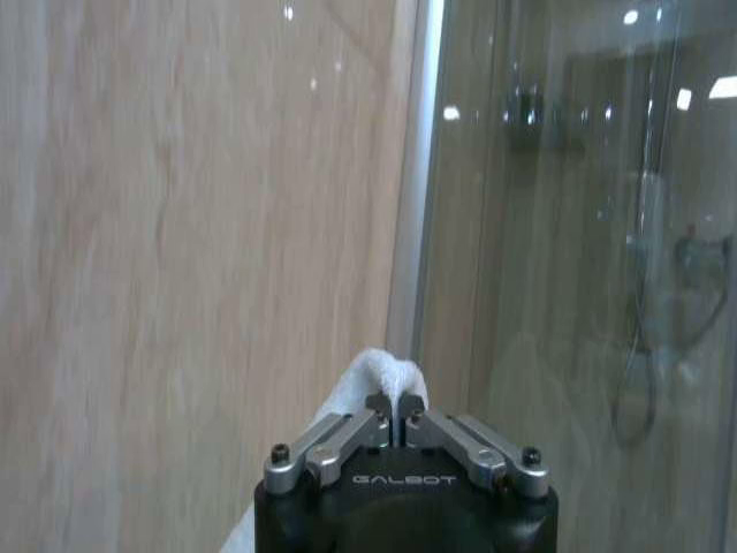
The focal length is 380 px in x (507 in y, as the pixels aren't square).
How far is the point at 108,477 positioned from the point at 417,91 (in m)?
0.50

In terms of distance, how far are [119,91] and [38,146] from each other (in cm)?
4.9

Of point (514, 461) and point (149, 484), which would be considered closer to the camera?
point (514, 461)

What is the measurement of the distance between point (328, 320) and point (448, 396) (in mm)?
215

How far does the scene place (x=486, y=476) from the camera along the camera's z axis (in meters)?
0.12

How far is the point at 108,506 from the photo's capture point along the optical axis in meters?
0.23

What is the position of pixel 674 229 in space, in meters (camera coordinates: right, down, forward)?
(0.348, -0.044, 0.431)

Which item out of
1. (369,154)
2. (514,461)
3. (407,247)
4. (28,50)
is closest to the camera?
(514,461)

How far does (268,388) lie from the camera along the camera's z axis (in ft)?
1.10

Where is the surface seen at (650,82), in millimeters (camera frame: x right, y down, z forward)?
(337, -182, 455)

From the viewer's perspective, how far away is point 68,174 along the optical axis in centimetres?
20.3

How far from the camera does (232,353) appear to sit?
11.81 inches

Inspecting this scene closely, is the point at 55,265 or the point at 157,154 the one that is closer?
the point at 55,265

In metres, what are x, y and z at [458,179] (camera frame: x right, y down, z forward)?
(0.124, -0.112, 0.551)

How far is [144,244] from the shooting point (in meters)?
0.24

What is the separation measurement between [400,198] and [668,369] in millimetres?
356

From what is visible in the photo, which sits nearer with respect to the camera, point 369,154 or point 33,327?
point 33,327

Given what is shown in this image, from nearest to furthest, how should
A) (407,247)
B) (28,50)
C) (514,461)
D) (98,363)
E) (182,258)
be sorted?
(514,461), (28,50), (98,363), (182,258), (407,247)

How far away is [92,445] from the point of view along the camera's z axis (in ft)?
0.72

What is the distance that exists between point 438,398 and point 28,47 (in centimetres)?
48.4

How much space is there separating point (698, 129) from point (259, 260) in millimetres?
496

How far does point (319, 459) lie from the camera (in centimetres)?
12.4

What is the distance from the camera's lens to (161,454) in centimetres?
25.6
